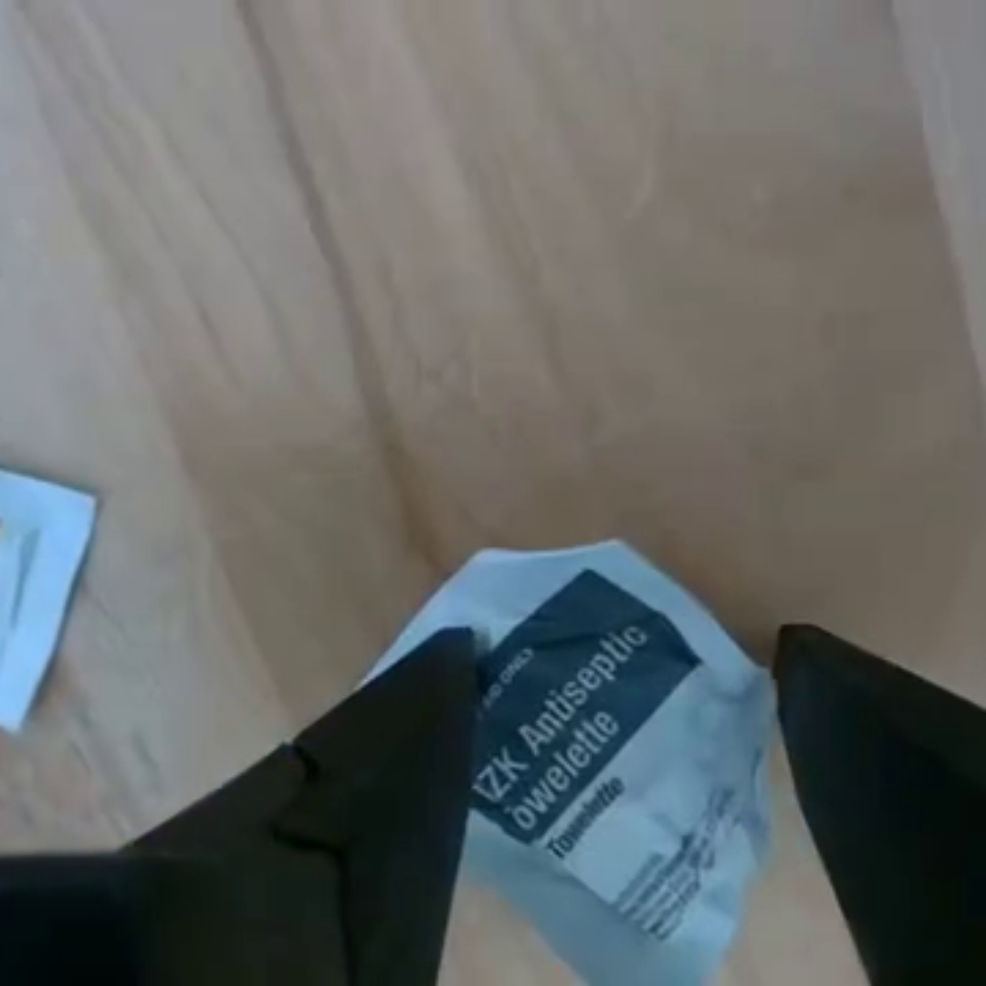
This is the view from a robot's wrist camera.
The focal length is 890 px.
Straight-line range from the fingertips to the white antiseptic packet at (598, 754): 0.5 in.
